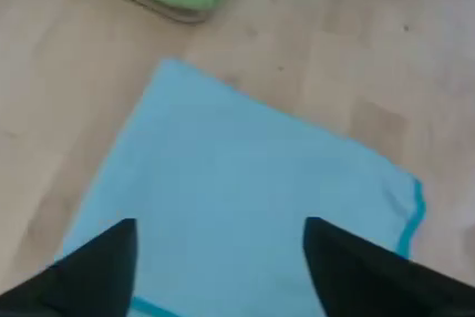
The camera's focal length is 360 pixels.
How far should the end effector advance along its axis to be level with the folded towel at (243, 226)? Answer in inches. Answer: 4.9 inches
Measure the sideways offset of the folded towel at (243, 226) from the jaws. Answer in inches. Answer: right: 1.0 inches
